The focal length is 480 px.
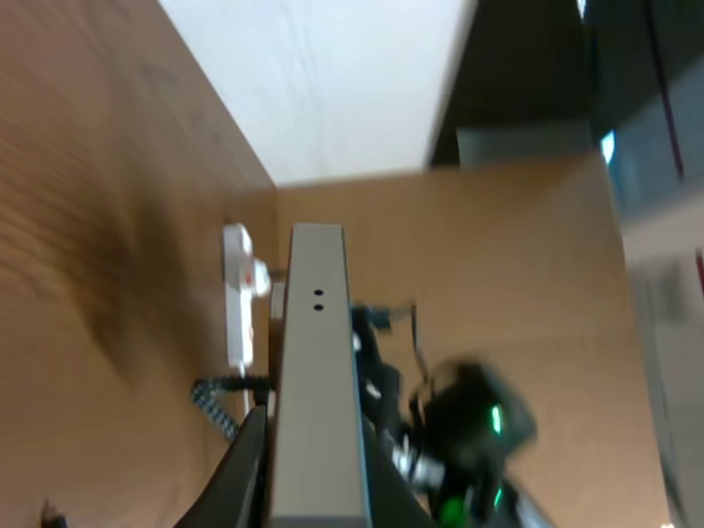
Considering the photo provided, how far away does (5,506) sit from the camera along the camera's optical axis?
0.836 feet

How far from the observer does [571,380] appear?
1037mm

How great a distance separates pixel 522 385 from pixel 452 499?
741 mm

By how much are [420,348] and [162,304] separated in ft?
2.29

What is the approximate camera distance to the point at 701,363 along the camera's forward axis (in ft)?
10.31

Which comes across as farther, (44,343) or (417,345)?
(417,345)

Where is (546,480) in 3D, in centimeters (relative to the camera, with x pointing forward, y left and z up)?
(100.5, -39.9, -44.7)

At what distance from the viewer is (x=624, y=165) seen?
314.7 centimetres

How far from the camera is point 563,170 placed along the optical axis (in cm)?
111.4

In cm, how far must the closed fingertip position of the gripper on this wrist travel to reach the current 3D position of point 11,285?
26.7

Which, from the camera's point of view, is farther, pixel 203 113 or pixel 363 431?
pixel 203 113

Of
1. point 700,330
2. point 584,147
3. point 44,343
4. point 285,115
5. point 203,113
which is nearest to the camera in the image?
point 44,343

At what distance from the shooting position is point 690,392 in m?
3.13

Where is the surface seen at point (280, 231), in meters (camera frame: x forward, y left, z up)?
(1.142, 0.173, 0.079)

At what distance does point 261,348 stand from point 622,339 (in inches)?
29.90

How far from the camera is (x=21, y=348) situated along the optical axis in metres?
0.28

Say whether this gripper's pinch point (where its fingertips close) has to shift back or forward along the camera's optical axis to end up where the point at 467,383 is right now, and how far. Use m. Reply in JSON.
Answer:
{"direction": "forward", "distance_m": 0.256}

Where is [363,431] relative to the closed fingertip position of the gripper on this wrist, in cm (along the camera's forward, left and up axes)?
(-1.8, -0.9, 0.7)

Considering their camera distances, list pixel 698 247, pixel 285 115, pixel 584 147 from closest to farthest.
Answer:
pixel 285 115
pixel 584 147
pixel 698 247

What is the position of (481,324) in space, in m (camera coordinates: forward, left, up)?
(1.069, -0.283, -0.134)

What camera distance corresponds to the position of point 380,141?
0.98m

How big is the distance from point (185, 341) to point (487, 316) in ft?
2.38

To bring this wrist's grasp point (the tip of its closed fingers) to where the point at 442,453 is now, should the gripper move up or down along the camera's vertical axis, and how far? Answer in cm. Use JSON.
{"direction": "down", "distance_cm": 10.4}

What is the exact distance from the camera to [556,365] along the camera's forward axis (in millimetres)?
1044

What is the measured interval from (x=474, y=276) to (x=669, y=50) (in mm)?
2168

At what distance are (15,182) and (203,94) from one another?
0.43 meters

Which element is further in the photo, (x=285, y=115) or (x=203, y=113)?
(x=285, y=115)
